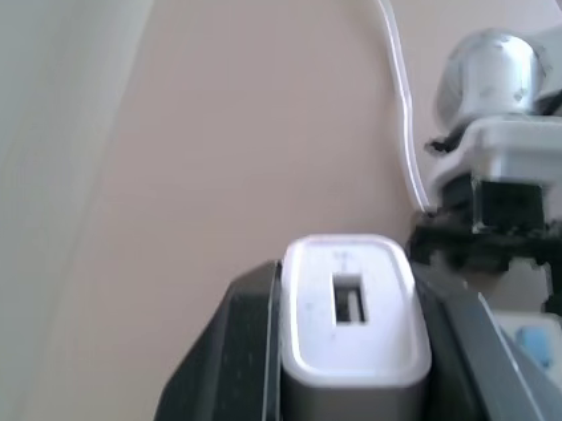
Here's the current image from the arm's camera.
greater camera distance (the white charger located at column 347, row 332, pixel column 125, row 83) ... pixel column 125, row 83
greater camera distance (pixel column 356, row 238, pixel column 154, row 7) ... pixel column 154, row 7
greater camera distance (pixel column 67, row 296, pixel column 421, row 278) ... pixel column 67, row 296
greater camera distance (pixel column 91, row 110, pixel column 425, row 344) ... pixel column 91, row 110
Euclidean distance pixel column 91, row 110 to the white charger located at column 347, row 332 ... 16 inches
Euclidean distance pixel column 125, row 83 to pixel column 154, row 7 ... 5 inches
